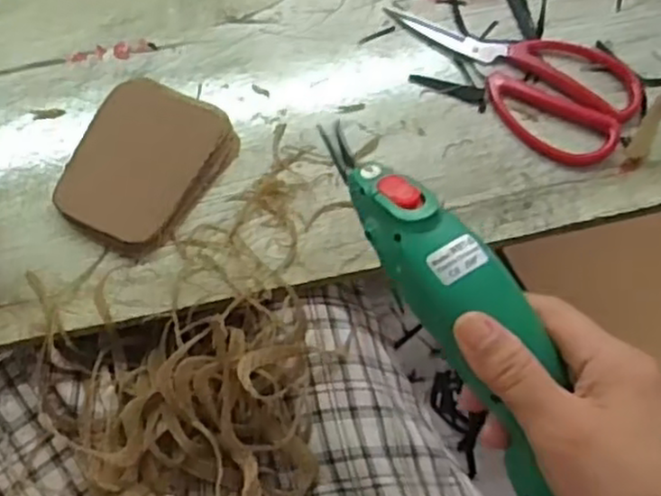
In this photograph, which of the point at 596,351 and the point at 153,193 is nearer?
the point at 596,351

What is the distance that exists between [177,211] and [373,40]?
8.58 inches

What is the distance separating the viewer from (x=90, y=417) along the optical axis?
45.8 cm

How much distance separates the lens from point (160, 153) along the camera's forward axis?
1.597 ft

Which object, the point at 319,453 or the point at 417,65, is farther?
the point at 417,65

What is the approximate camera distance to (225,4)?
0.571 metres

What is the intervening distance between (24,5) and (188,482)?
0.395 metres

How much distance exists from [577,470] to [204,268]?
0.259 m

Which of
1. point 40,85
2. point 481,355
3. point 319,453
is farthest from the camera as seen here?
point 40,85

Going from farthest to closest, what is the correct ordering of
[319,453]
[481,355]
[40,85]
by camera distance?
[40,85] > [319,453] > [481,355]

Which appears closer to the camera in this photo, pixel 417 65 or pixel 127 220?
pixel 127 220

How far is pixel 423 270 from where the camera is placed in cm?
34.5

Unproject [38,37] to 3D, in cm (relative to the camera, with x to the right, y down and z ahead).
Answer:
(-23.5, -17.0, 53.9)

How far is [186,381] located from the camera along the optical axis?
45.1 centimetres

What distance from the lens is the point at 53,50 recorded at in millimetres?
536

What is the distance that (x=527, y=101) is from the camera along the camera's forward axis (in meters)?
0.569

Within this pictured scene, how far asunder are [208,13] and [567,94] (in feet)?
0.918

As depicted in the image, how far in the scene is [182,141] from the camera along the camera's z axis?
0.494m

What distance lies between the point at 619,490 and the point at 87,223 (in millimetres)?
336

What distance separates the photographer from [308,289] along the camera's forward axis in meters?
0.500

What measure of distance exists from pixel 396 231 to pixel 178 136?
212 mm

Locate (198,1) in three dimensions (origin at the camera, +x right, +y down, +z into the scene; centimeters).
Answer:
(-10.8, -20.3, 56.8)

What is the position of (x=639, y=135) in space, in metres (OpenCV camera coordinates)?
(0.215, -0.083, 0.561)
